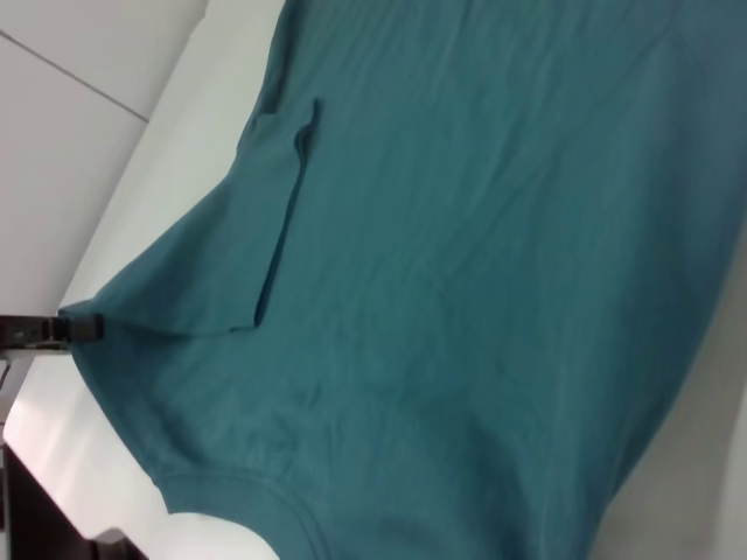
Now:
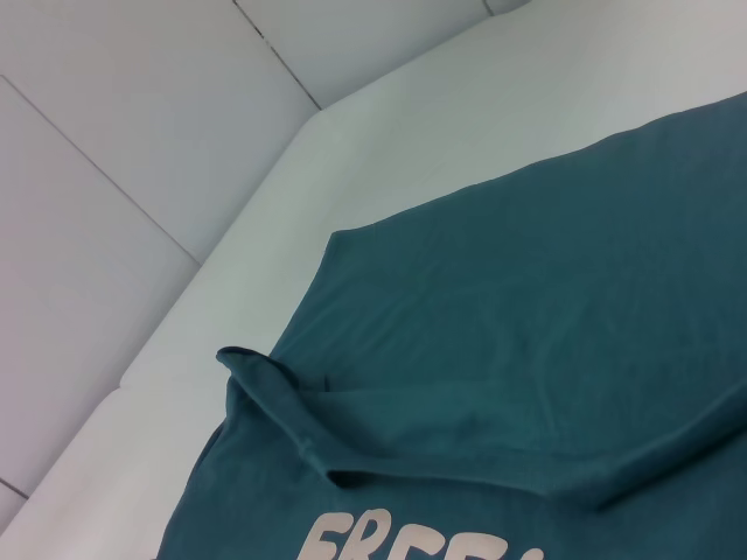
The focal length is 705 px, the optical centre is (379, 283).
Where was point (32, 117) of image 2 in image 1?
out of view
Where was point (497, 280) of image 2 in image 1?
out of view
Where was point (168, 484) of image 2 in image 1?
[260, 52]
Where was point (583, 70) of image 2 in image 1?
out of view
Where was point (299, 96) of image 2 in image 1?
out of view
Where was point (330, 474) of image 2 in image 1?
out of view
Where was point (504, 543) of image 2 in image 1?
out of view
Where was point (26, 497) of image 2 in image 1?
[148, 120]
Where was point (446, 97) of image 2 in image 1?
out of view
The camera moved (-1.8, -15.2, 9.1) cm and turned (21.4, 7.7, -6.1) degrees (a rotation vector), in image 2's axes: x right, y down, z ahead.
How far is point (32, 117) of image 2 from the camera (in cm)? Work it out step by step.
In image 1: out of view, so can't triangulate
Depth ≈ 87.4 cm
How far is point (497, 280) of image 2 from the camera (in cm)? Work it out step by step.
In image 1: out of view, so can't triangulate
Depth ≈ 51.0 cm
